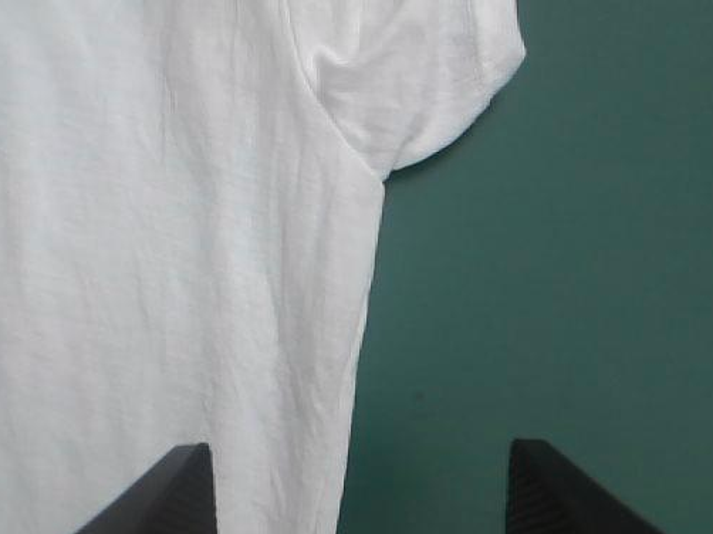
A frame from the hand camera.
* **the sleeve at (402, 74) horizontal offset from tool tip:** Right by 20 mm.
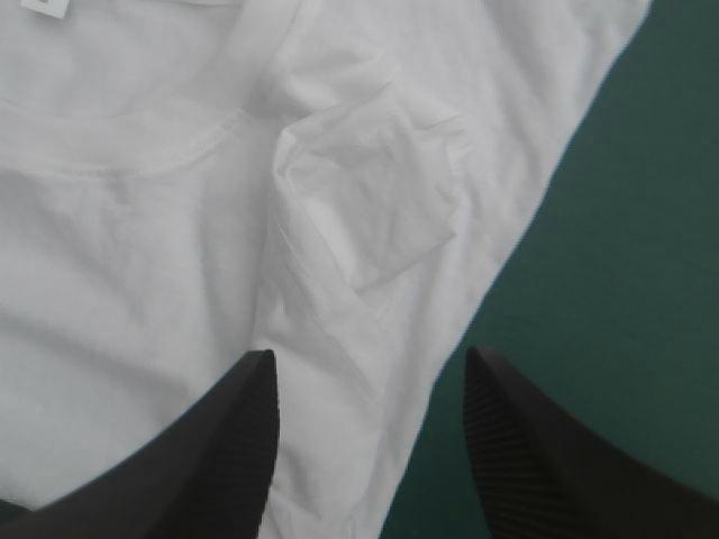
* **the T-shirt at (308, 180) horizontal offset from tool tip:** Left by 21 mm.
